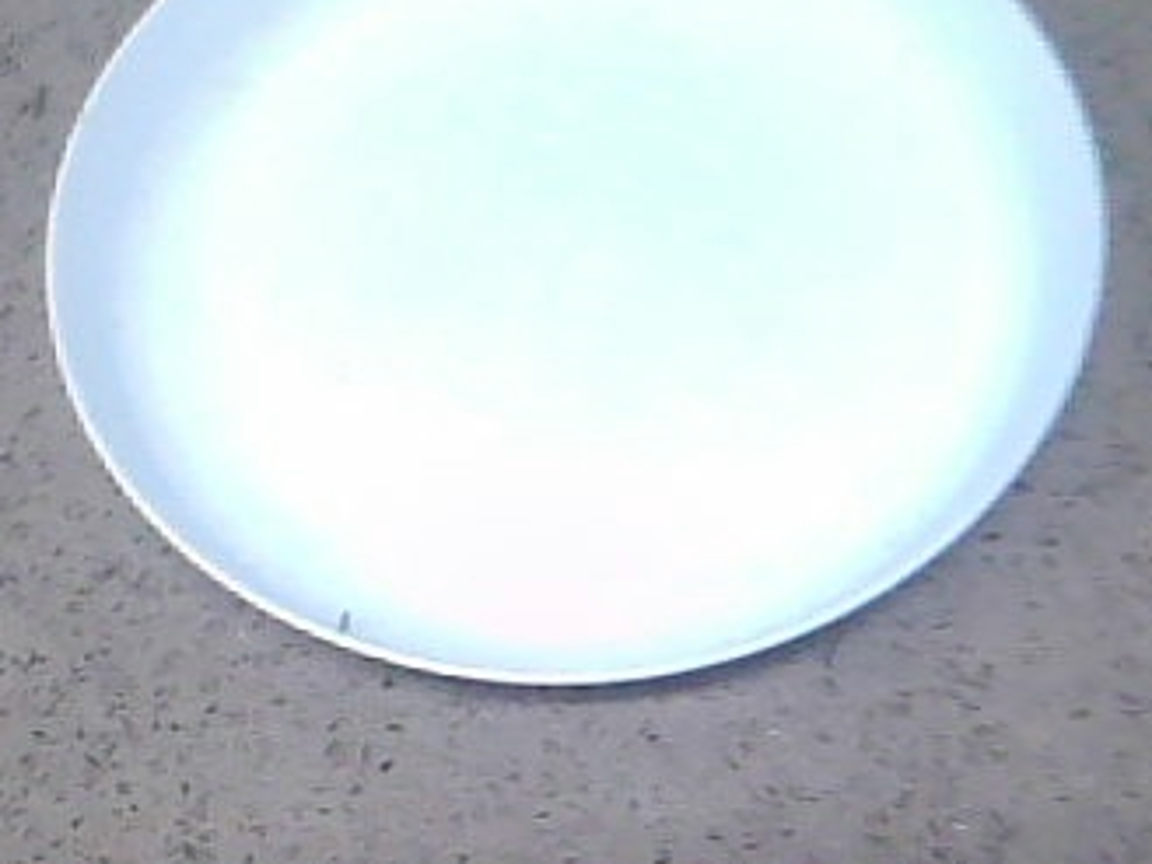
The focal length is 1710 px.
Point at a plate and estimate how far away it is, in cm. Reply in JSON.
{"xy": [561, 295], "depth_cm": 32.2}
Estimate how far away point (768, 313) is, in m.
0.32
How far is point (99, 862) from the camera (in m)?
0.28
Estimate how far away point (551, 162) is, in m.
0.34
